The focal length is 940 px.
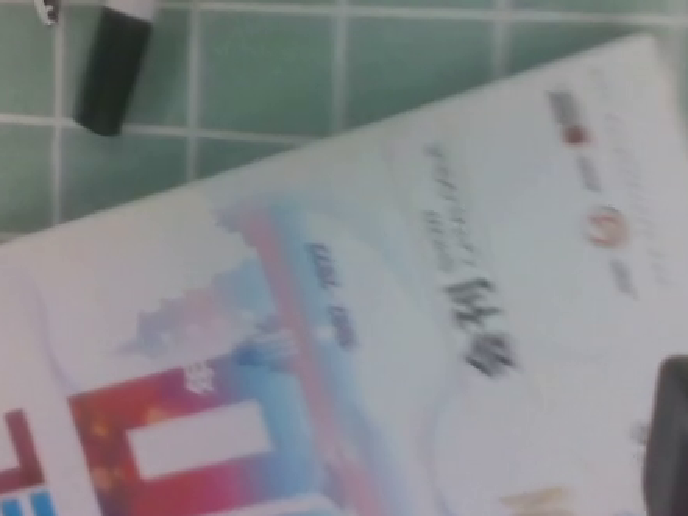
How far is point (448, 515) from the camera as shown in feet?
0.901

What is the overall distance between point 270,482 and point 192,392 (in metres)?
0.036

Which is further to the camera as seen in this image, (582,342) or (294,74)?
(294,74)

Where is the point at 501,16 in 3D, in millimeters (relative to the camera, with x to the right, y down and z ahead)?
(45, -70, 271)

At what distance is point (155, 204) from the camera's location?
0.289 m

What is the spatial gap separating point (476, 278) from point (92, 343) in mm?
121

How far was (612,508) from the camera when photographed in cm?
26.2

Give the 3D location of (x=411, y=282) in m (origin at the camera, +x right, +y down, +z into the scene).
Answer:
(0.019, 0.007, 0.273)

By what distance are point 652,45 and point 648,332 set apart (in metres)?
0.078

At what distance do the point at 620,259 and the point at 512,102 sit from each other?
0.053 metres

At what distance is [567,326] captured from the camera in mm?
262

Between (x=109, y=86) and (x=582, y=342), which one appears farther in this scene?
(x=109, y=86)

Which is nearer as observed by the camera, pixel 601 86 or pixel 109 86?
pixel 601 86

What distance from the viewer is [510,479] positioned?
26.9 cm

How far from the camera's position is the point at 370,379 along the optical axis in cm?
27.8

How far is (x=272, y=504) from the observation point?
282mm

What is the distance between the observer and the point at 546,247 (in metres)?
0.262

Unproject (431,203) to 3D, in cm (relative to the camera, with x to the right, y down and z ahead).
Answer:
(2.5, -1.6, 27.0)

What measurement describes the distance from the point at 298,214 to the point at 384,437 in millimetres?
71

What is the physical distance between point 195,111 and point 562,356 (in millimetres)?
136

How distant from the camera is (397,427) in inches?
10.91
